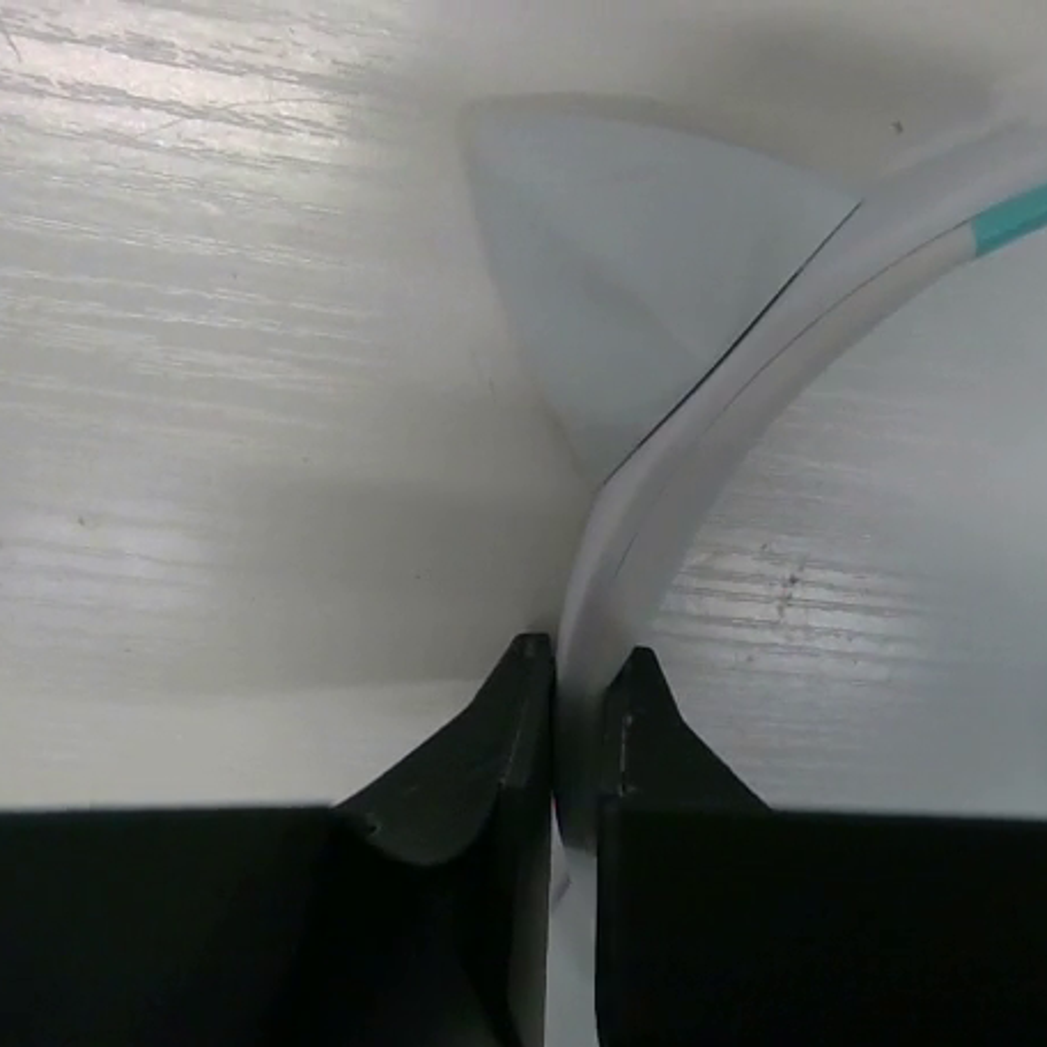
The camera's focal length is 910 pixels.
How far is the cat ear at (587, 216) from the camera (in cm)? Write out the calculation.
Physical span: about 4.7 cm
Edge pixels: (472, 115), (732, 344)
Span in the image = sqrt((732 - 472)^2 + (344 - 115)^2) = 346 px
Distance from the camera = focal length * physical span / span in the image = 910 * 4.7 / 346 = 12.4 cm
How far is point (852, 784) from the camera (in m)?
0.171
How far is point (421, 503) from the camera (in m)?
0.135
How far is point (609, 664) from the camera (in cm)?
13.4
